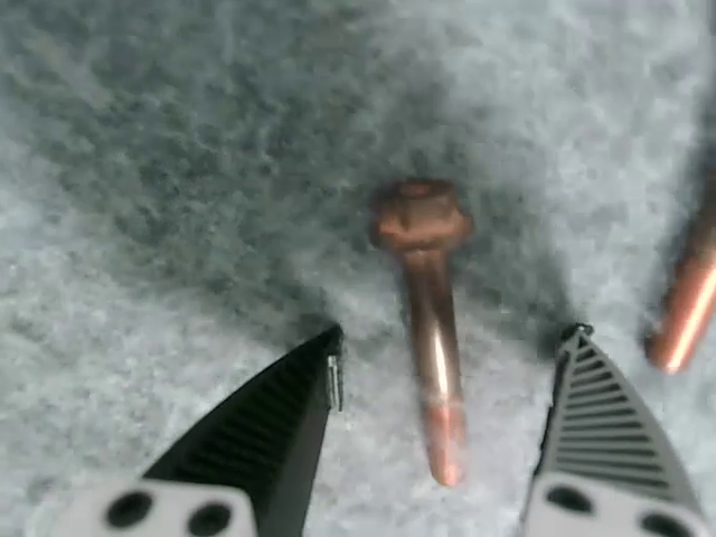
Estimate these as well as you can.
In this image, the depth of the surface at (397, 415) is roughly 11.8 cm.
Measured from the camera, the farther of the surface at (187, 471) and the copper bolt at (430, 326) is the copper bolt at (430, 326).
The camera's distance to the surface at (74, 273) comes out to 10.4 cm.
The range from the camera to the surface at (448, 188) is 9.9 cm.
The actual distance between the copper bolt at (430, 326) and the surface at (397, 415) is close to 2.5 cm.
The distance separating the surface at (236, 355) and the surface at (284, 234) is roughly 3.0 cm.
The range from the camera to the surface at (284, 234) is 10.3 cm.
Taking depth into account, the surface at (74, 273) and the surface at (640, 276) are 11.9 cm apart.
